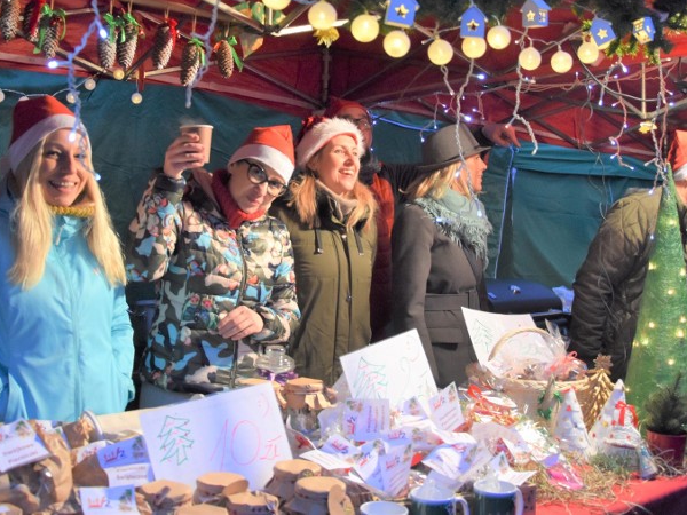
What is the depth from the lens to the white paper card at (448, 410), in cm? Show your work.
Opposite edges: (450, 384), (450, 432)
Physical size across the view ≈ 11.5 cm
Size in pixels = 432 - 384 = 48 px
Focal length ≈ 770 px
Depth = focal length × physical size / size in pixels = 770 × 11.5 / 48 = 184.5 cm
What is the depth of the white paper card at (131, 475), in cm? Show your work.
Opposite edges: (107, 479), (152, 473)
Physical size across the view ≈ 7.7 cm
Size in pixels = √((152 - 107)² + (479 - 473)²) = 45 px
Depth = focal length × physical size / size in pixels = 770 × 7.7 / 45 = 131.8 cm
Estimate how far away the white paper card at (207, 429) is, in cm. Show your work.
Opposite edges: (150, 462), (285, 430)
Physical size across the view ≈ 25.8 cm
Size in pixels = √((285 - 150)² + (462 - 430)²) = 139 px
Depth = focal length × physical size / size in pixels = 770 × 25.8 / 139 = 142.9 cm
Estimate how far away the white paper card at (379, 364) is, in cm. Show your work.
Opposite edges: (335, 389), (427, 357)
Physical size across the view ≈ 24.5 cm
Size in pixels = √((427 - 335)² + (389 - 357)²) = 97 px
Depth = focal length × physical size / size in pixels = 770 × 24.5 / 97 = 194.5 cm
